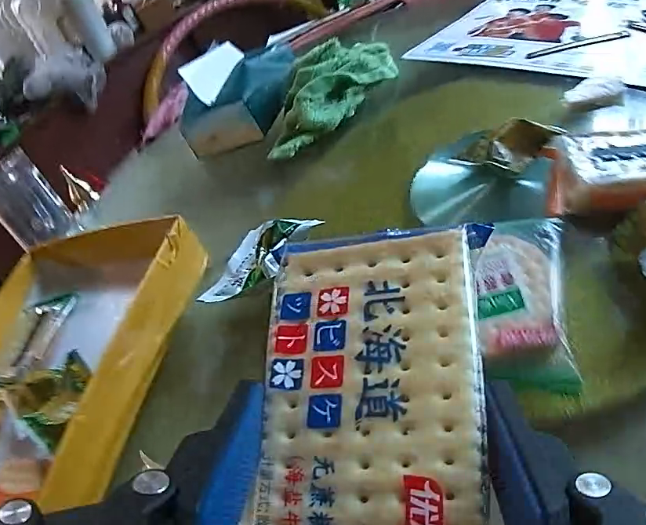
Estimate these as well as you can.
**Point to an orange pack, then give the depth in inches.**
column 641, row 165, 8 inches

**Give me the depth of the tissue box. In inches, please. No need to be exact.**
17

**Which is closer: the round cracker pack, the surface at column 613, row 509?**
surface at column 613, row 509

